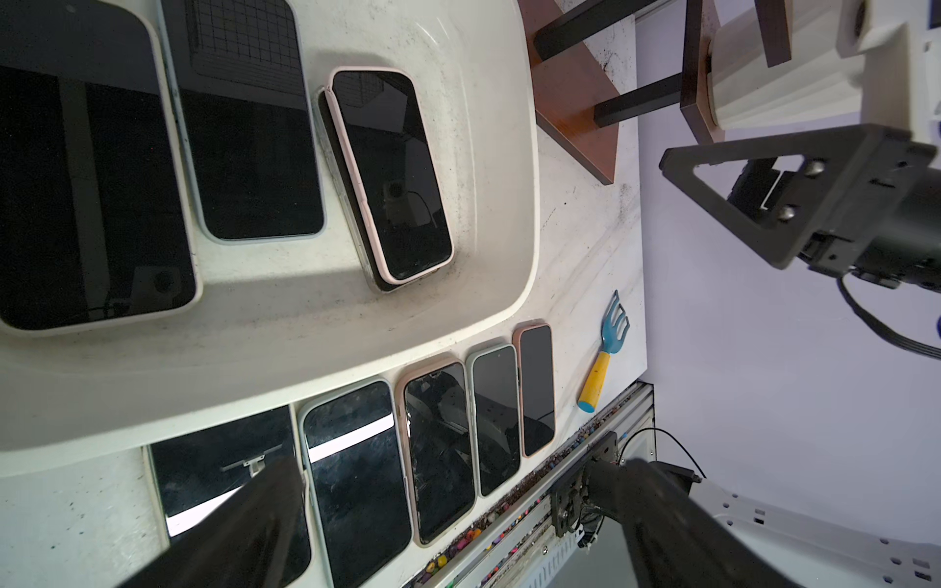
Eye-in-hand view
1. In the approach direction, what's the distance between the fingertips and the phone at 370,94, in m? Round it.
0.24 meters
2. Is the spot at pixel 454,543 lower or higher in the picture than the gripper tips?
lower
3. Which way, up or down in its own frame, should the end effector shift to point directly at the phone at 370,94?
up
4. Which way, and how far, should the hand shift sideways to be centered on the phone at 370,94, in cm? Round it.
left 7 centimeters
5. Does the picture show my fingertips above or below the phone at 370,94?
below
